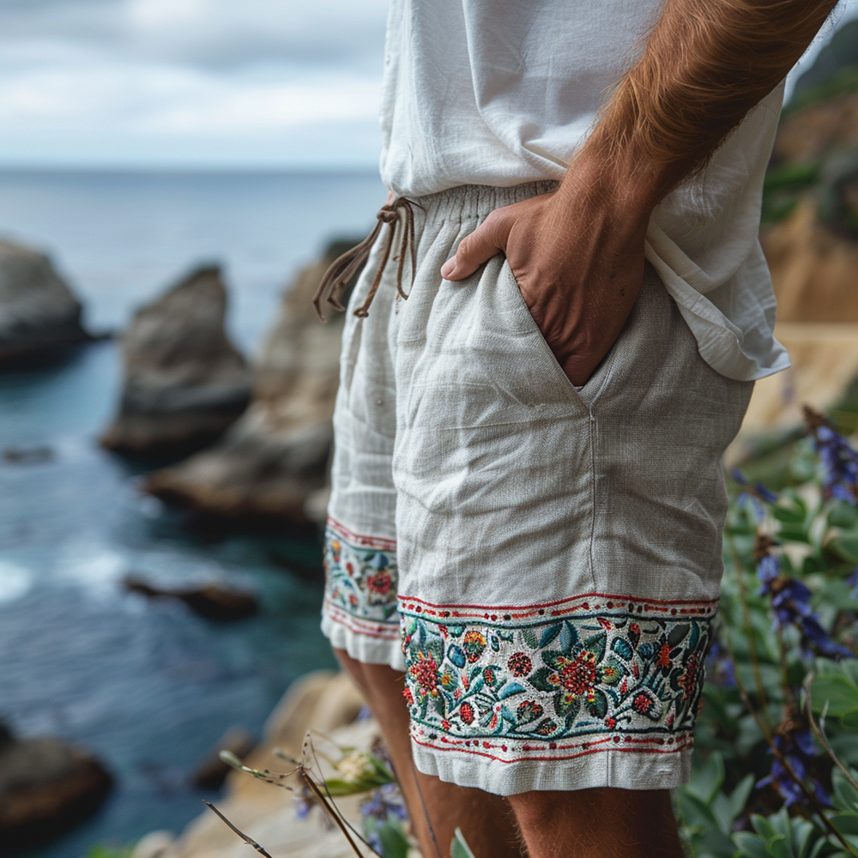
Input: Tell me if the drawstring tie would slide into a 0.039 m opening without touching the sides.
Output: no
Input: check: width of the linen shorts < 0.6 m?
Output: yes
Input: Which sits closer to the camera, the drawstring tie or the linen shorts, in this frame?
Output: the linen shorts
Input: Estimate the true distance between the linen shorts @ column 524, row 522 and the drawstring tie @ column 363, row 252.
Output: 0.300 m
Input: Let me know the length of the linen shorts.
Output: 0.414 m
